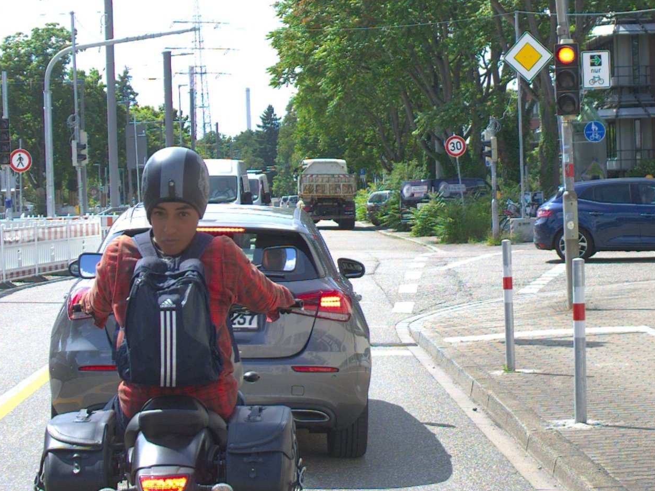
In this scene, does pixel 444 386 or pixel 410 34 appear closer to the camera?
pixel 444 386

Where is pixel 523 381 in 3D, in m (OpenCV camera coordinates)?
(1.46, 1.01, 13.49)

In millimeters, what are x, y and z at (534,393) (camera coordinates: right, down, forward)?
(1468, 1039, 12771)

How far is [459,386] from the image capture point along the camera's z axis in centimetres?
1438

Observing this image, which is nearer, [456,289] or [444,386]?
[444,386]

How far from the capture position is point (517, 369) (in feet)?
47.2

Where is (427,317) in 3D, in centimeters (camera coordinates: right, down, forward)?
(122, 87, 2192)

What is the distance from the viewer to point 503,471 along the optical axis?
9.87 m

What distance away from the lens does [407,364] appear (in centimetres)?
1638

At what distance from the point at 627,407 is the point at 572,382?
5.58 ft

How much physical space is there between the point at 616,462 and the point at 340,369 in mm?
1529

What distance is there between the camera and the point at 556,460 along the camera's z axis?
9959 mm

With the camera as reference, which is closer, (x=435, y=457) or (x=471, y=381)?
(x=435, y=457)

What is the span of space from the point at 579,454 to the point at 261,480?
180 inches

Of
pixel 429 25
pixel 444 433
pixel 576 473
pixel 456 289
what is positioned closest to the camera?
pixel 576 473

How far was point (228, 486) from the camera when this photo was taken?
5726 millimetres

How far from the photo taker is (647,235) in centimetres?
3092

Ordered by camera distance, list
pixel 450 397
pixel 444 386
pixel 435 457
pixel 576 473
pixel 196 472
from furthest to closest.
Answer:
1. pixel 444 386
2. pixel 450 397
3. pixel 435 457
4. pixel 576 473
5. pixel 196 472

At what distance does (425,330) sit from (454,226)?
103 feet

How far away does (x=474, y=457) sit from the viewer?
10.3 meters

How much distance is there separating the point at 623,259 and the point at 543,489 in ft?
75.8

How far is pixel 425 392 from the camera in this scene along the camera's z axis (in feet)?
45.7

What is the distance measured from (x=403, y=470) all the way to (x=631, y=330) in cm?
792
